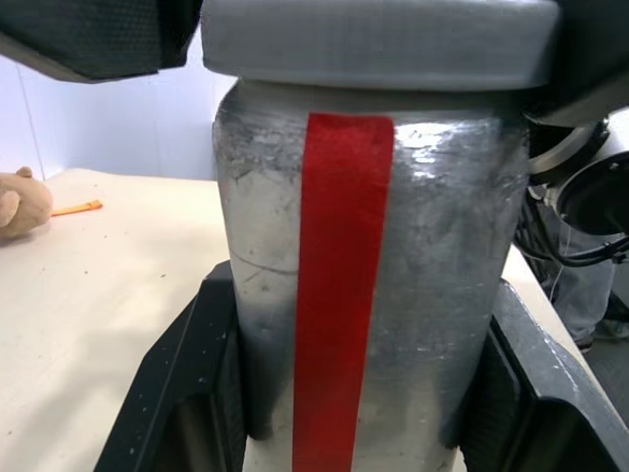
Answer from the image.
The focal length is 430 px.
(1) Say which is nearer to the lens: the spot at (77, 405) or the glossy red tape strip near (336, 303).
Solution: The glossy red tape strip near (336, 303).
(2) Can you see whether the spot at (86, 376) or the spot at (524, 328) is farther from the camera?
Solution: The spot at (86, 376).
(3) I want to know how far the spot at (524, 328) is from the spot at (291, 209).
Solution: 4.1 cm.
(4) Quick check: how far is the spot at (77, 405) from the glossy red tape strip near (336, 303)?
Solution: 27.4 cm.
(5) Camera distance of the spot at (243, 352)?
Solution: 7.0 cm.
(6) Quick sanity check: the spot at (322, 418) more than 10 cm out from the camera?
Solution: No.
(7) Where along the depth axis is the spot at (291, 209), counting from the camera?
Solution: 5.6 cm.
